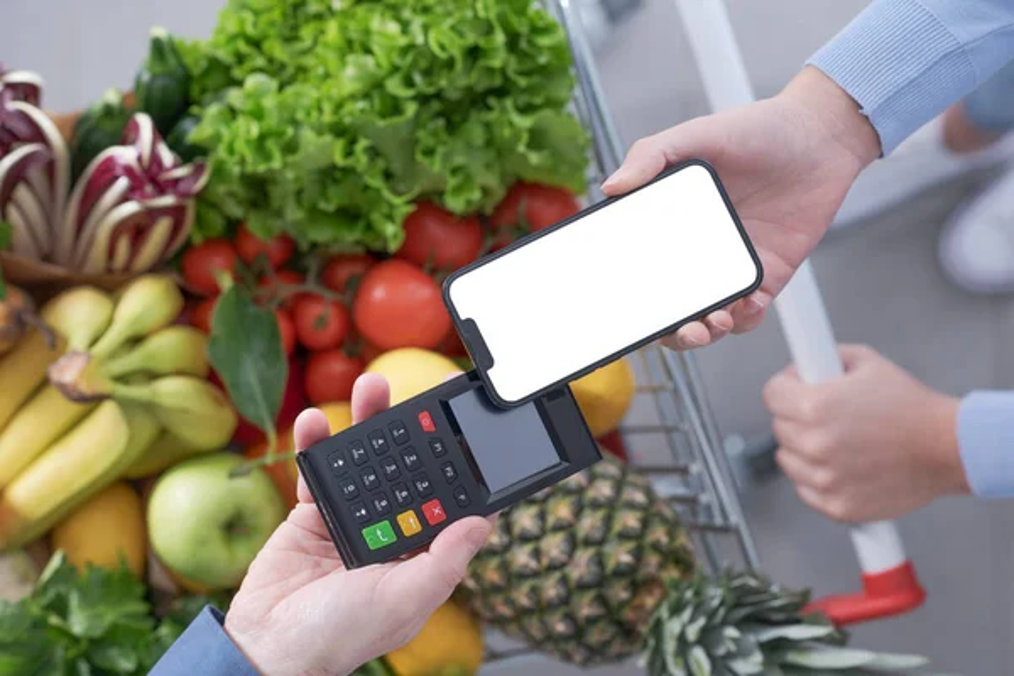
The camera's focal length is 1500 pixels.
How much jaw opening does the green apple require?
A. 4 cm
B. 9 cm
C. 2 cm

B. 9 cm

need width of the smartphone at pixel (602, 283)
A. 16 cm
B. 11 cm
C. 5 cm
D. 7 cm

D. 7 cm

The pineapple at pixel (582, 565) less wide than 20 cm?
A. Yes
B. No

A. Yes

Taking depth into account, what's the distance between the zucchini at pixel (163, 83) and the red plastic cart part at pixel (876, 597)?
A. 29 cm
B. 57 cm
C. 113 cm
D. 222 cm

B. 57 cm

